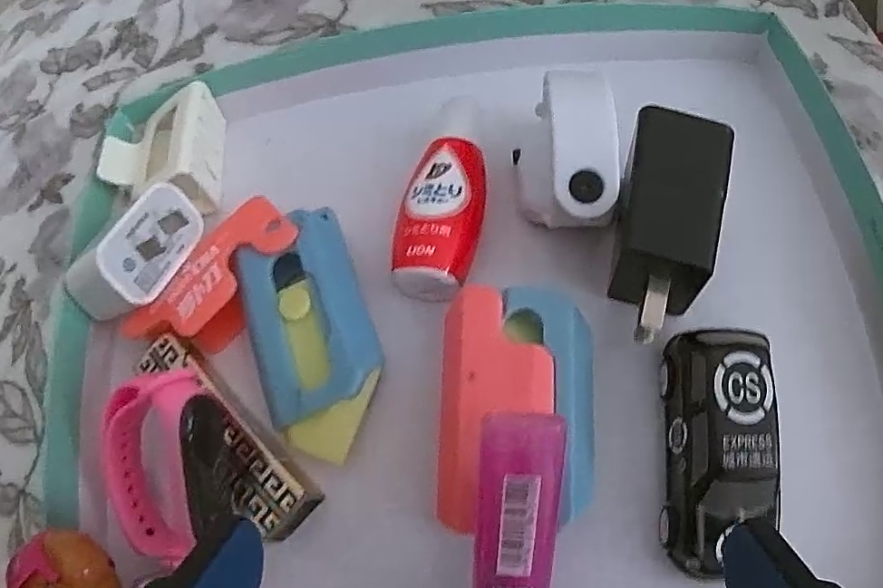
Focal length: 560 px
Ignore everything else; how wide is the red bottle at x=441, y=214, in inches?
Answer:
1.0 inches
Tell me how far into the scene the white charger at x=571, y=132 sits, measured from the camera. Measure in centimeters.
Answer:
14.6 centimeters
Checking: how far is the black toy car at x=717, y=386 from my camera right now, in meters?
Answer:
0.138 meters
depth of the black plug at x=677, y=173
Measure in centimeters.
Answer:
14.5 centimeters
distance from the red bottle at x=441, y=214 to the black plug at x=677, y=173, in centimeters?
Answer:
7.2 centimeters
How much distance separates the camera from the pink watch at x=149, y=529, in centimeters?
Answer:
15.6 centimeters
